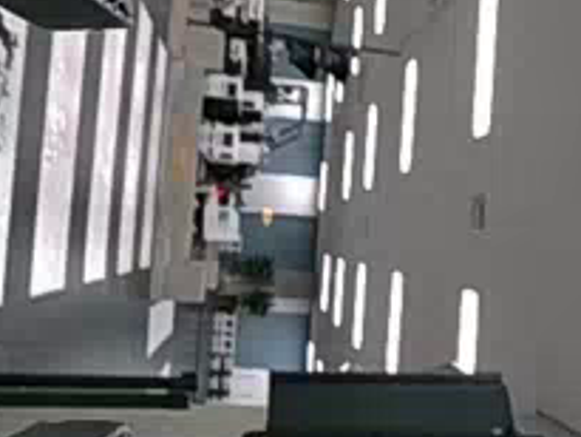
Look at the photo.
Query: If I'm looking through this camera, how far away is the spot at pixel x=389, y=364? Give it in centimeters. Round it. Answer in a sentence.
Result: Measured from the camera, the spot at pixel x=389, y=364 is 641 centimeters away.
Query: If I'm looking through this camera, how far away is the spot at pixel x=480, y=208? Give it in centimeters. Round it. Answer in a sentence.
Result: Measured from the camera, the spot at pixel x=480, y=208 is 419 centimeters away.
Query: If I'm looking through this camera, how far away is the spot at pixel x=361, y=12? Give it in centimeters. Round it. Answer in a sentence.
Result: Measured from the camera, the spot at pixel x=361, y=12 is 987 centimeters away.
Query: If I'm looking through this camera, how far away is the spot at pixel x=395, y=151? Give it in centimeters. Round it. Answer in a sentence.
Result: Measured from the camera, the spot at pixel x=395, y=151 is 685 centimeters away.
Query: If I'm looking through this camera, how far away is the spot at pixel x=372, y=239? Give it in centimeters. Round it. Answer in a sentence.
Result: Measured from the camera, the spot at pixel x=372, y=239 is 785 centimeters away.
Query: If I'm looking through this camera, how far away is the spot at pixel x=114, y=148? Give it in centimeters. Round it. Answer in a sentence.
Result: Measured from the camera, the spot at pixel x=114, y=148 is 458 centimeters away.
